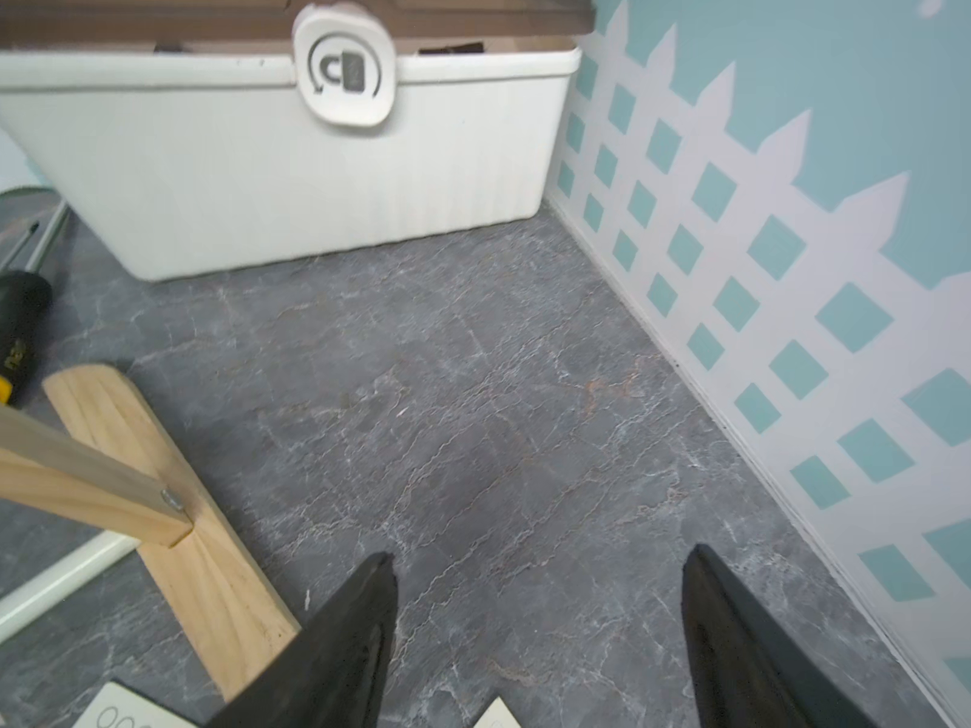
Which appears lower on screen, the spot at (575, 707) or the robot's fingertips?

the spot at (575, 707)

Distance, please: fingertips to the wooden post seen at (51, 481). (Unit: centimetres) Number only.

16.3

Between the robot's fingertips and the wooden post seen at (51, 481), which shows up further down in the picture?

the robot's fingertips

